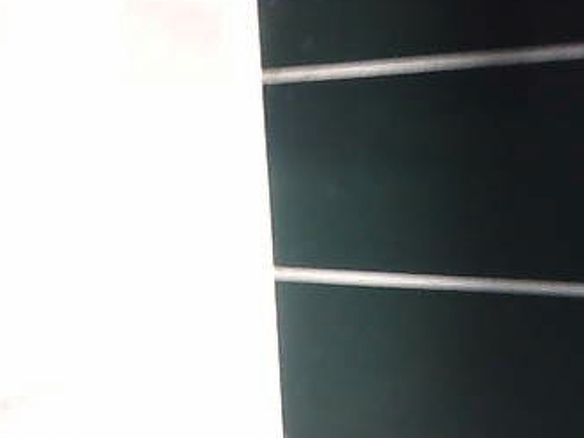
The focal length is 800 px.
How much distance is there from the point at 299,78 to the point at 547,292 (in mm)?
119

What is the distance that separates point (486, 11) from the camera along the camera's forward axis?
10.58 inches

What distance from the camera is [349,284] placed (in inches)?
11.92

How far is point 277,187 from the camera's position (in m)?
0.31

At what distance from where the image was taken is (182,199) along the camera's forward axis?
318mm

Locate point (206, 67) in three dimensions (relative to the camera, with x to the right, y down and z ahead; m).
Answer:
(-0.032, -0.057, 0.309)

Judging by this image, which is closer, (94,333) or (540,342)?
(540,342)

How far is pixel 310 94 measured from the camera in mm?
300

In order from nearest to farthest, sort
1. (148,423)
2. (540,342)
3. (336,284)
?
1. (540,342)
2. (336,284)
3. (148,423)

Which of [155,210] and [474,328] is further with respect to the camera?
[155,210]

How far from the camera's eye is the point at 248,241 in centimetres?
31.1

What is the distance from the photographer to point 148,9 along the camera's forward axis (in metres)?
0.32

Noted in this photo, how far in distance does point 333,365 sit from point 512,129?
113 millimetres

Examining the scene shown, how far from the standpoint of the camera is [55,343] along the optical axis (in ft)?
0.97

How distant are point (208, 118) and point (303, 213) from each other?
5.1 cm

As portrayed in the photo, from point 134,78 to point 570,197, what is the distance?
17.3cm

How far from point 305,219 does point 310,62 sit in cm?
5.8

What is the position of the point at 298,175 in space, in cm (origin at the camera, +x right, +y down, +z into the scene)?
(0.2, -1.7, 30.6)

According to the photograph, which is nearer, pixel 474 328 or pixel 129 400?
pixel 474 328

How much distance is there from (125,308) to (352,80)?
13.1 cm

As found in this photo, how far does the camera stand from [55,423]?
295 millimetres

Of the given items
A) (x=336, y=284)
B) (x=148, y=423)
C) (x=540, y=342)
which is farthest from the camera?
(x=148, y=423)

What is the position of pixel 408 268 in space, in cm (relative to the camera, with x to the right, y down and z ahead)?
(4.3, 1.8, 29.0)
